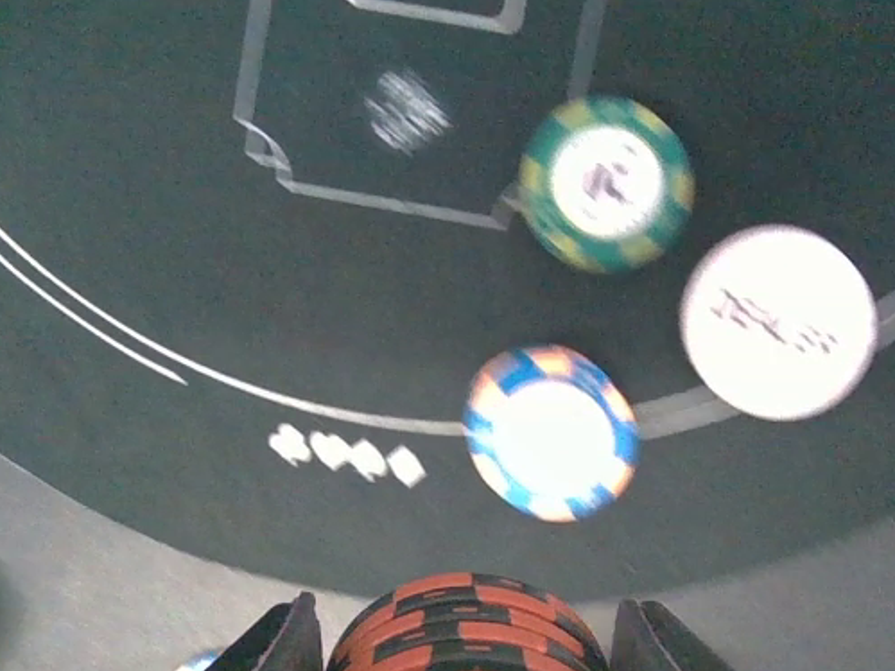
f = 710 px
If the robot was trying to centre the white chip at x=779, y=311, did its aim overshoot to the left? Answer: yes
Tallying items from right to left across the image, does the white chip at x=779, y=311 get tallied before the green chip at x=607, y=176? Answer: yes
Ranking the objects by how close they appear to the image's bottom edge, closest first, does the green chip at x=607, y=176 rank above the blue-white chip at x=551, y=429? Answer: no
